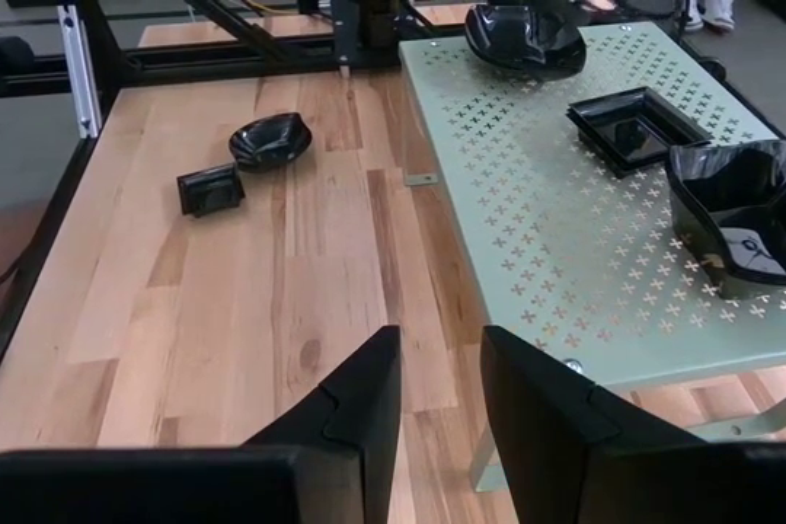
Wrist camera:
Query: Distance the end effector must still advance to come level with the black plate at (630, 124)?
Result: 214 mm
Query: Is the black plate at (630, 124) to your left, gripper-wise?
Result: no
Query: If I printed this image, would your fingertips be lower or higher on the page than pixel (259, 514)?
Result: higher
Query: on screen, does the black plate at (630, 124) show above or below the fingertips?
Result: above
